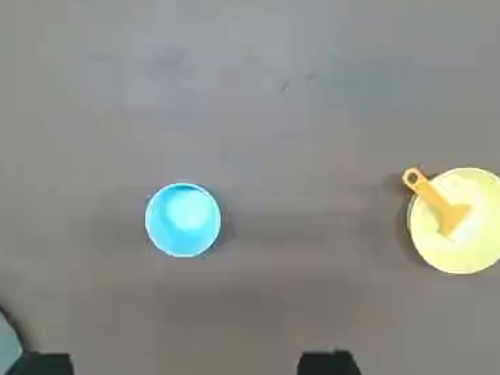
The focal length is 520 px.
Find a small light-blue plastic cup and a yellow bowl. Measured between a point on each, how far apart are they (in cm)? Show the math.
Small light-blue plastic cup: pixel (182, 214), depth ≈ 60.3 cm
Yellow bowl: pixel (480, 241), depth ≈ 59.7 cm
Difference across the image ≈ 34.6 cm
Depth difference = 60.3 − 59.7 = 0.6 cm
Distance = √(difference across the image² + depth difference²) = √(34.6² + 0.6²) = 34.6 cm
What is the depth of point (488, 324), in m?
0.632
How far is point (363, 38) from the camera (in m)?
0.584
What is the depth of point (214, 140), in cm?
59.9
